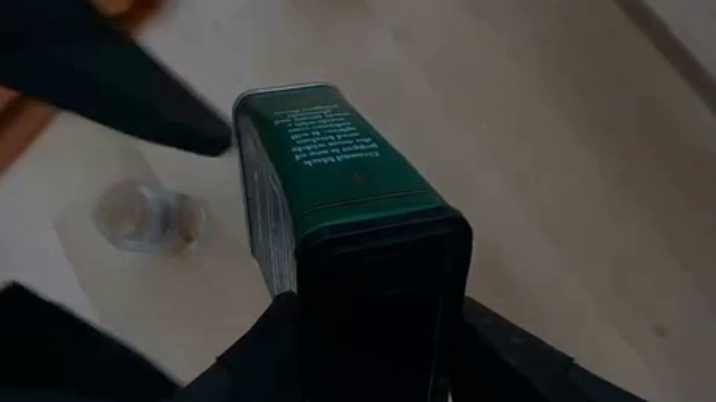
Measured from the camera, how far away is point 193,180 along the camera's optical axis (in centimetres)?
32.5

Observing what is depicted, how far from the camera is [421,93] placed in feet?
0.99

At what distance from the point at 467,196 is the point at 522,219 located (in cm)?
3.2

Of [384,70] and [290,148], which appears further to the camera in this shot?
[384,70]

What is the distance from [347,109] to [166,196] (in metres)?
0.19

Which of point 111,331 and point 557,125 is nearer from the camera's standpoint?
point 557,125

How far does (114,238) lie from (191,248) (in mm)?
55

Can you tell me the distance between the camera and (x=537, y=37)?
0.29m

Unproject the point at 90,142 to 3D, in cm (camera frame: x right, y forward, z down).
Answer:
(-18.6, 34.8, -4.1)

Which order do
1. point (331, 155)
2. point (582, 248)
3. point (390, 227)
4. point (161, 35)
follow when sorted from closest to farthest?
point (390, 227)
point (331, 155)
point (582, 248)
point (161, 35)

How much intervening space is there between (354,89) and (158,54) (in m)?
0.14

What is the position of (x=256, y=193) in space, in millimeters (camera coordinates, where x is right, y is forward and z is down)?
(-27, 133, -2)

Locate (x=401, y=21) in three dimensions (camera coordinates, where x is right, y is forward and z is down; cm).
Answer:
(2.5, 31.0, -10.6)

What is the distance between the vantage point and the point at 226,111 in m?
0.33

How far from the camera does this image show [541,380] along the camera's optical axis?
0.07 metres

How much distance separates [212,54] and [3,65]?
0.846 feet

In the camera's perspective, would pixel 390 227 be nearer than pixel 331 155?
Yes

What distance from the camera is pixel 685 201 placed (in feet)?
0.86

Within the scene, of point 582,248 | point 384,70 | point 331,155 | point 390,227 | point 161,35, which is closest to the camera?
point 390,227

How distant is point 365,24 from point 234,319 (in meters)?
0.20

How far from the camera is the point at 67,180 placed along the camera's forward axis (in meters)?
0.35

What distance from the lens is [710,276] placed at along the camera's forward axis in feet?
0.84

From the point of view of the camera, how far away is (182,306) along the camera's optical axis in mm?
313
